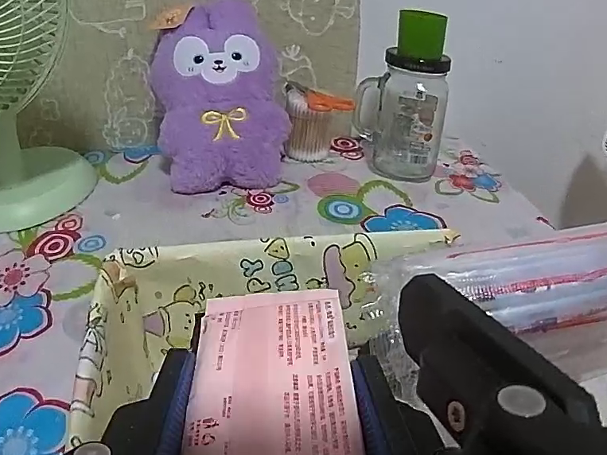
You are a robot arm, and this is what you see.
After a quarter turn clockwise, is the purple plush toy at (212, 75) above or below the green lid at (420, 39)? -> Above
After a 90-degree counterclockwise rotation of the image, is the green lid at (420, 39) positioned above or below the purple plush toy at (212, 75)? -> Above
